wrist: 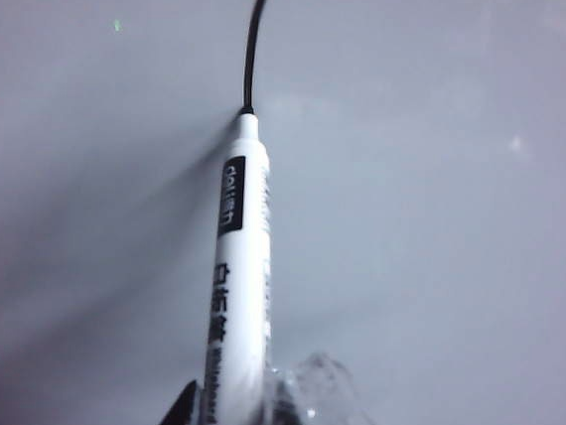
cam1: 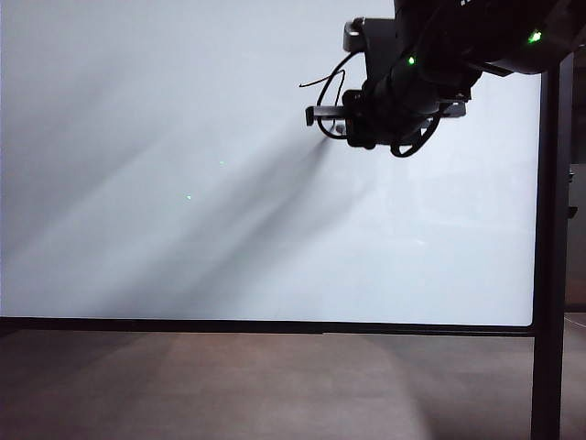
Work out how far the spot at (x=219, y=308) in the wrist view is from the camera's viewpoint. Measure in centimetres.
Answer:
10.4
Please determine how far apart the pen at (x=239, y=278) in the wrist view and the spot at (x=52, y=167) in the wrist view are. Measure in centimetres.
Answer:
12.2
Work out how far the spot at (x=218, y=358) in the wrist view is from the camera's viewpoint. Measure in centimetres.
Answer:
9.5
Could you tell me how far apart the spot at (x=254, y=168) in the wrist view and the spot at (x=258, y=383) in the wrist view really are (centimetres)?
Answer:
6.4
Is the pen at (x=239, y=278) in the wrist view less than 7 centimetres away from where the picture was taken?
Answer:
No.
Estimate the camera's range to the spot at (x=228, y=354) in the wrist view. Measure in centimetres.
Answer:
9.6
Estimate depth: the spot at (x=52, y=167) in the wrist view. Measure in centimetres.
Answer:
18.8
